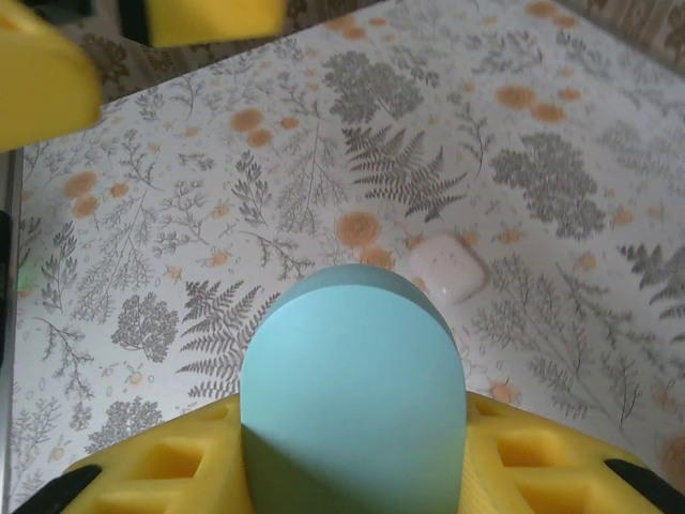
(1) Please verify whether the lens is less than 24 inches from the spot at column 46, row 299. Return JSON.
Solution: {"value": true}
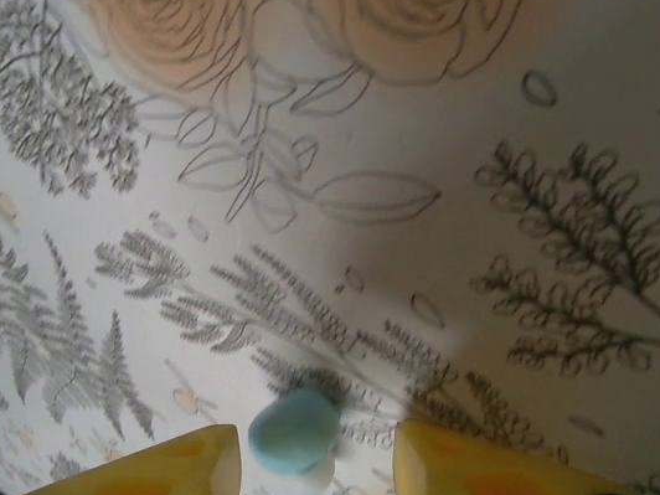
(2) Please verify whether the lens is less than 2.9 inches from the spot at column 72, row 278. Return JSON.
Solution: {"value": false}
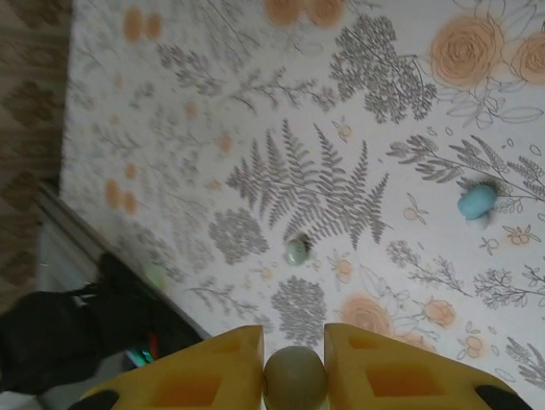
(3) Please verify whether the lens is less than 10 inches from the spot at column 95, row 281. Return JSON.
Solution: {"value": false}
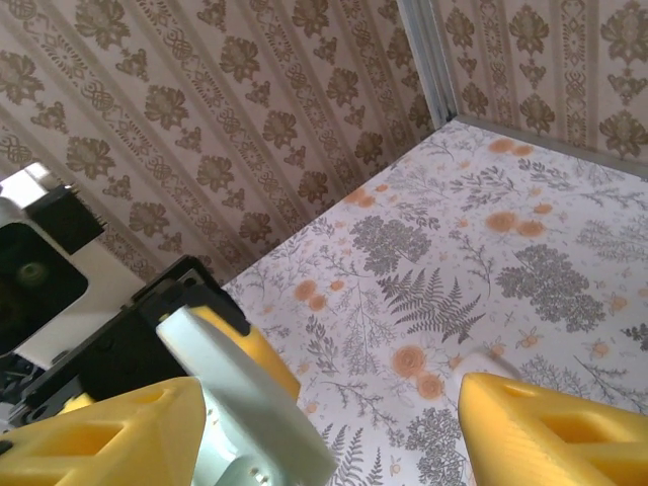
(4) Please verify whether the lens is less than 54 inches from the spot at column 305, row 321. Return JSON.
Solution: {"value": true}
